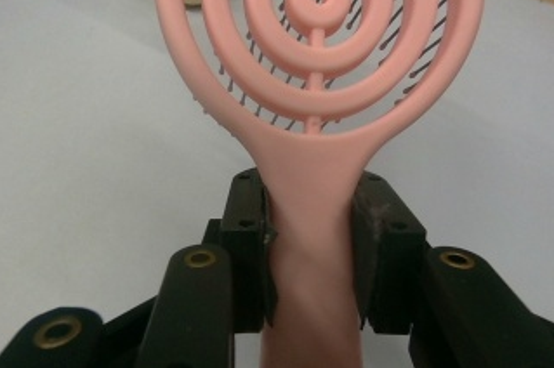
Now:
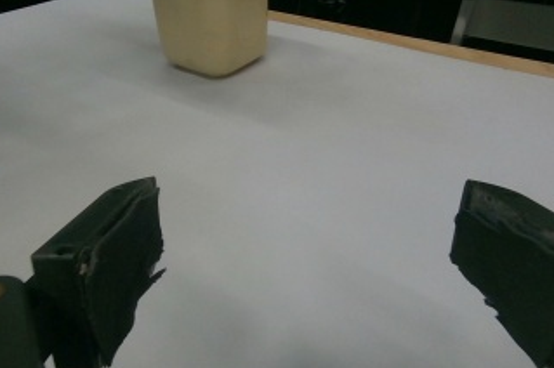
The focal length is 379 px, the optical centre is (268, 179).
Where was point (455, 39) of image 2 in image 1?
out of view
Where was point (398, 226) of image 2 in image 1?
hidden
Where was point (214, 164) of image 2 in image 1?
[191, 145]
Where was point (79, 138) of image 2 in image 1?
[26, 101]
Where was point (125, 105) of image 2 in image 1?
[81, 48]
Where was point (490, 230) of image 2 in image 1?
on the gripper
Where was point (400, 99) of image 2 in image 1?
hidden
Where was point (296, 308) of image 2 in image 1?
hidden
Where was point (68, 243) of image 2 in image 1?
on the gripper
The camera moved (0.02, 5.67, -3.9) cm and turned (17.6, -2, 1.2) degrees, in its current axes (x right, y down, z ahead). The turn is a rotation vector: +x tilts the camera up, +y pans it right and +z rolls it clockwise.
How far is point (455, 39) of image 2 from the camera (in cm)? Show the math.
In image 1: out of view, so can't triangulate
Depth ≈ 152.1 cm
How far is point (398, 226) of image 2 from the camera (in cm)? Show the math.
In image 1: hidden, so can't triangulate
Depth ≈ 20.4 cm
